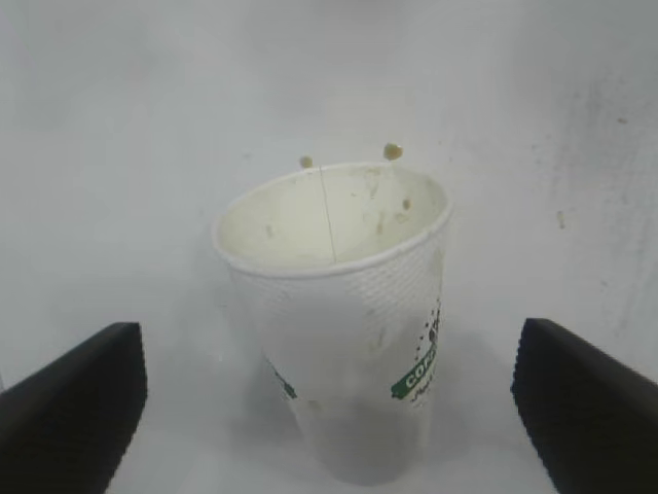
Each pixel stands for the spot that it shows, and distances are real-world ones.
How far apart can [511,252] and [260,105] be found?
0.465 ft

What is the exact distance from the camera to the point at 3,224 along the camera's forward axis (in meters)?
0.347

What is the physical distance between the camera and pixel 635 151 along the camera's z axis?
0.221 metres

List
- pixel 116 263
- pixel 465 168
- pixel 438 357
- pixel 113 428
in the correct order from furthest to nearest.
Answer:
pixel 116 263, pixel 438 357, pixel 465 168, pixel 113 428

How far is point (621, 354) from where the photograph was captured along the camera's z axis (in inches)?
9.97

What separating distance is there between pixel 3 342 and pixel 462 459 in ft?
1.078

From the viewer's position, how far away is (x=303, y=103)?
0.259 meters

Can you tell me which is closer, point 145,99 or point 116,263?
point 145,99

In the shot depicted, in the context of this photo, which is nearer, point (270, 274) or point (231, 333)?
point (270, 274)

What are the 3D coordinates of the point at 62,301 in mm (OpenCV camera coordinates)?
(-184, 45, 359)

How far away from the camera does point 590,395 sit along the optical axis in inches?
3.72

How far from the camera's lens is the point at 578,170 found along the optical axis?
23.0 cm

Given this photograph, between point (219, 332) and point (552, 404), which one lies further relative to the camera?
point (219, 332)

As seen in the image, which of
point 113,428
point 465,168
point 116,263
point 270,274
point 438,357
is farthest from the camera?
point 116,263

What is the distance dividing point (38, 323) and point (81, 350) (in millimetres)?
316

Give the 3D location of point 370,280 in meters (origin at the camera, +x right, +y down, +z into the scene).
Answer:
(0.011, 0.015, 0.166)

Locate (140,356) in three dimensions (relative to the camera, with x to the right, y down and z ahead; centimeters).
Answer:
(-4.4, 2.8, 12.1)

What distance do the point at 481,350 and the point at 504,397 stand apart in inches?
1.17

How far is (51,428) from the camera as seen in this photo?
8.5 centimetres

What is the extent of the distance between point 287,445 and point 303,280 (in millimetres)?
221

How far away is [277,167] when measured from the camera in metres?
0.272

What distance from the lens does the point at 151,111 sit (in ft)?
0.928

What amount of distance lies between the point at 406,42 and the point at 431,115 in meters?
0.034
